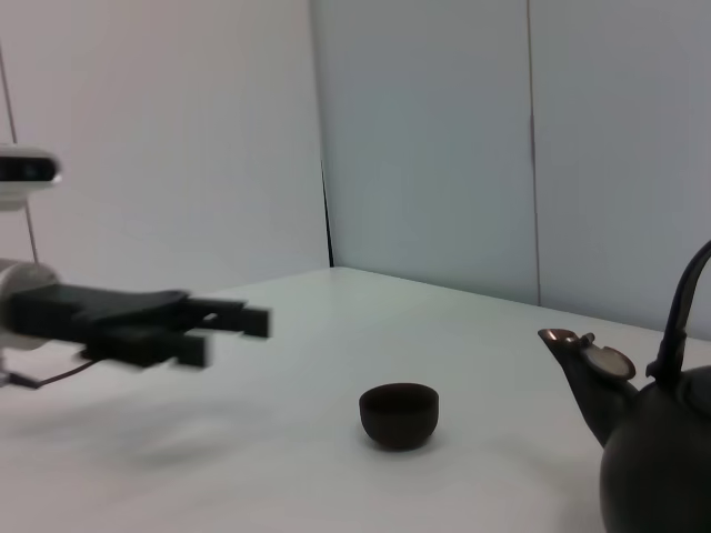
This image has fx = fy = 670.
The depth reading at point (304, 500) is 14.7 inches.
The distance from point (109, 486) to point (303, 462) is 4.6 inches.
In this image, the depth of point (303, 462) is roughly 16.4 inches.
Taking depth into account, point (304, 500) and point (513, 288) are 17.5 inches apart.
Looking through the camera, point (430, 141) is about 32.1 inches away.
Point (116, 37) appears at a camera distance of 31.7 inches.
